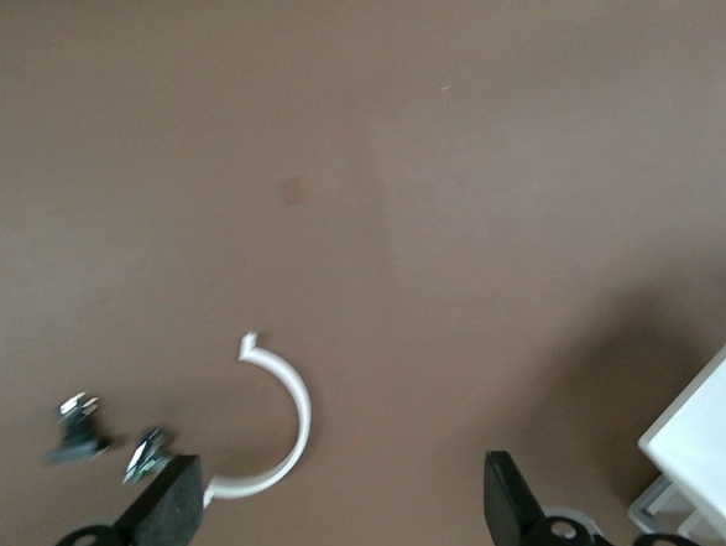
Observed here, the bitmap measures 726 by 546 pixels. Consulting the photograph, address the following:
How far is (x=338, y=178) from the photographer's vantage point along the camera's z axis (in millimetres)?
548

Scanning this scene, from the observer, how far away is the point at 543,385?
569mm

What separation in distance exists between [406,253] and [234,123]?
24.1 centimetres

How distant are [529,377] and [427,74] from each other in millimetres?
376

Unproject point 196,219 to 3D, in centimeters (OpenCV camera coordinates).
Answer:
(-18.4, -5.9, 53.5)

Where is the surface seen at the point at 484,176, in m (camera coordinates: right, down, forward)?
(0.143, -0.113, 0.562)

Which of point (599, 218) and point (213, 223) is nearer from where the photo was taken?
point (213, 223)

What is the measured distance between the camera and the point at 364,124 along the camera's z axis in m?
0.550

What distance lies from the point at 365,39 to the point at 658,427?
1.587ft

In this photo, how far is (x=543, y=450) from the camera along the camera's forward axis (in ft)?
1.869

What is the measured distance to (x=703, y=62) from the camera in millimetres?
582

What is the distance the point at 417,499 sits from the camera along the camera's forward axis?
0.557m

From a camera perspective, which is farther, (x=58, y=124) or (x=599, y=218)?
(x=599, y=218)

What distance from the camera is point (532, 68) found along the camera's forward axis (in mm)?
565

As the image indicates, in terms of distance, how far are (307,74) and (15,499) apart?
56.4cm

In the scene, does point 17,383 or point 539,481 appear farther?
point 539,481

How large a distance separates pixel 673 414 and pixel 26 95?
68.1 centimetres

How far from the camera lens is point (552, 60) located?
0.567 meters

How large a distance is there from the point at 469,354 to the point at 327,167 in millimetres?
272

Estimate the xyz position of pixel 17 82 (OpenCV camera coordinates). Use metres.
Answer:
(-0.366, -0.202, 0.519)

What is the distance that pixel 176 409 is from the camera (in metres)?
0.535
